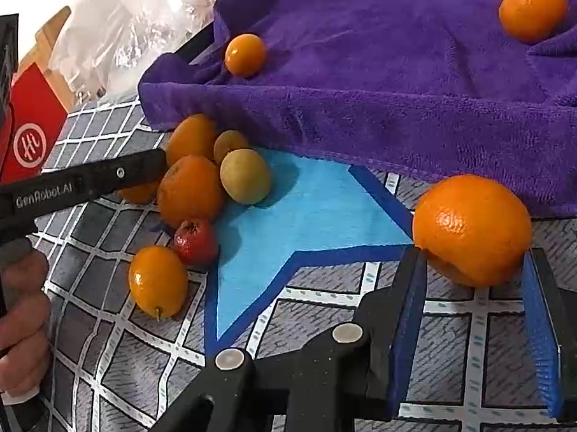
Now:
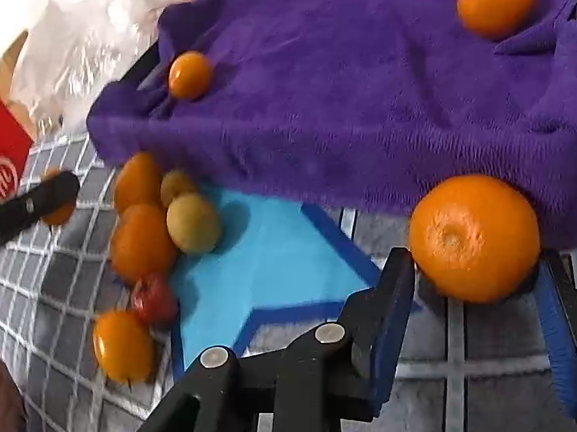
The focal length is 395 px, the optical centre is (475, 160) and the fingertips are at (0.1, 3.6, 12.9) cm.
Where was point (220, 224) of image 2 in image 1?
[270, 180]
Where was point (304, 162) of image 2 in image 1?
[359, 126]
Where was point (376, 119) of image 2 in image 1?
[427, 93]
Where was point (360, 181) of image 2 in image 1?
[407, 147]
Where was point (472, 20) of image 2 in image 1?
[511, 25]
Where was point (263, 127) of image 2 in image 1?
[324, 91]
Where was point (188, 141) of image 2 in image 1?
[247, 103]
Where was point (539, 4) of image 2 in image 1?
[570, 15]
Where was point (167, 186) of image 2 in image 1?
[222, 142]
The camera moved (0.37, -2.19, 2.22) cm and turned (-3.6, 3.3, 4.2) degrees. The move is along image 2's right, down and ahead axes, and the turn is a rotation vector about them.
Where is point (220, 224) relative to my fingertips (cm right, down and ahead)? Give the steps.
Match in image 1: (270, 180)
Lens distortion: too large to triangulate
Depth by eye: about 14.7 cm
Right of the camera: about -11.4 cm
Down from the camera: about 2.8 cm
From the fingertips = (right, down, depth) - fingertips = (-11.4, 2.8, 14.7) - (0.1, 3.6, 12.9) = (-11.5, -0.8, 1.8) cm
Is that point where the fingertips would close? no
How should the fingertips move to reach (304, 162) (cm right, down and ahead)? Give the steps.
Match in image 1: (359, 126)
Lens distortion: large, but it mostly cancels out here
Without the rotation = (359, 126) rotated by (3.6, -3.3, -4.2) degrees = (330, 110)
Disparity in y = 110 - 162 = -52 px
Pixels from centre = 110 - 160 = -50 px
Depth = (focal length * move down - pixels from centre * move ahead) / disparity = (395 * (-2.19) - (-50) * 2.22) / (-52) = (-865.05 - (-111)) / (-52) = -754.05 / (-52) = 14.5 cm
Right of the camera: about -6.7 cm
Down from the camera: about 0.1 cm
From the fingertips = (right, down, depth) - fingertips = (-6.7, 0.1, 14.5) - (0.1, 3.6, 12.9) = (-6.8, -3.5, 1.6) cm
Is that point where the fingertips would close? no
